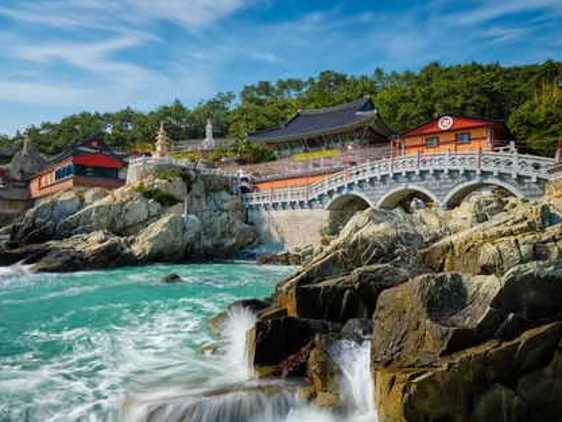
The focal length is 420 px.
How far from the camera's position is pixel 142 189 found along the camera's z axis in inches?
1255

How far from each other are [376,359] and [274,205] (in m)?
26.5

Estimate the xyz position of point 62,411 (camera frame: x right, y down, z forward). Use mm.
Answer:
(-3885, 3576, 7080)

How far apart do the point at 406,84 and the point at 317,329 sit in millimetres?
61045

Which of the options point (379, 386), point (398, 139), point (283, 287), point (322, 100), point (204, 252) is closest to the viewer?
point (379, 386)

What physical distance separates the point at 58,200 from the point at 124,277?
1368cm

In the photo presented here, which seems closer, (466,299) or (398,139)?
(466,299)

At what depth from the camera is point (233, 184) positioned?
3713 cm

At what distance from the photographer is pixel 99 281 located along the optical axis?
2086 cm

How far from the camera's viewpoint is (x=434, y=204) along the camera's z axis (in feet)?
90.9

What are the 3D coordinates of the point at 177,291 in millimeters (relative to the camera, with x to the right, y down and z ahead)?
(-4653, 3611, 18266)

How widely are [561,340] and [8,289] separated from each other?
2084cm

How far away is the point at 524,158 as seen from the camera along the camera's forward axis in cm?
2386

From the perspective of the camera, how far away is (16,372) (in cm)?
869

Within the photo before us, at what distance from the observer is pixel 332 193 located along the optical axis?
30784 mm

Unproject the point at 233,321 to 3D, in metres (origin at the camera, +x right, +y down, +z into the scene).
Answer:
(-1.32, 3.04, 11.43)

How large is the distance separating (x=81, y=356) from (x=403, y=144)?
1219 inches

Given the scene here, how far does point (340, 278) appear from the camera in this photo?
11544mm

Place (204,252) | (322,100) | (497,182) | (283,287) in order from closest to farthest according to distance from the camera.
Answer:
(283,287), (497,182), (204,252), (322,100)

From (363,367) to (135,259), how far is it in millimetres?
22144

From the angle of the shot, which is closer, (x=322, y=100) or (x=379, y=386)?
(x=379, y=386)

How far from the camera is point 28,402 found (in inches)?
290

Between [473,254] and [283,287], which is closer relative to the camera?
[473,254]
